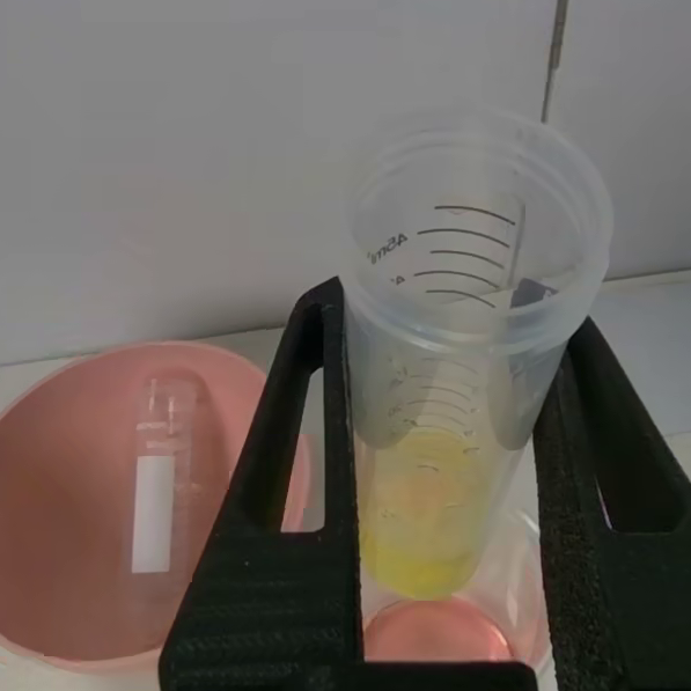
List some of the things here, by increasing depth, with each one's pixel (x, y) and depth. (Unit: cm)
1. clear plastic tube: [159, 554], 32.2 cm
2. clear plastic cup: [500, 614], 34.1 cm

